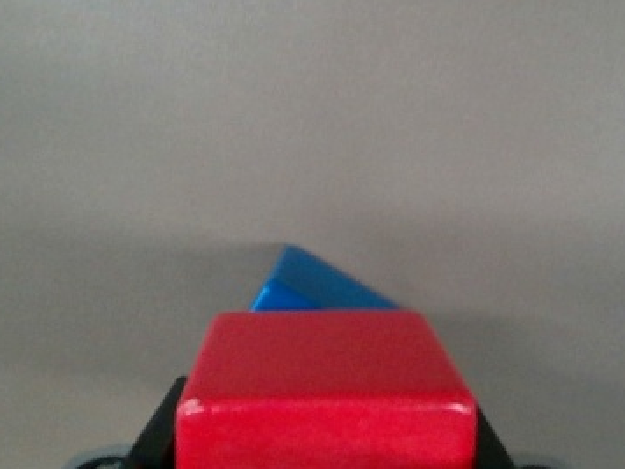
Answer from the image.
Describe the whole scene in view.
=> A glossy red block is at the bottom of the view, with dark gripper parts visible on either side of it. A blue block is partly hidden behind it. Both are seen against a plain grey surface with soft shadows.
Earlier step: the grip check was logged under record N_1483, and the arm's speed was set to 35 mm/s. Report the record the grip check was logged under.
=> The grip check was logged under record N_1483.
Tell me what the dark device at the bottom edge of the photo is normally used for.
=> It is a gripper, normally used for grasping and holding objects.
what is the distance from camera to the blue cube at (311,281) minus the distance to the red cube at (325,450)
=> 8.0 centimeters
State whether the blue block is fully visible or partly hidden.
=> The blue block is partly hidden behind the red block.
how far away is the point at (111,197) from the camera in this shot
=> 23.6 centimeters
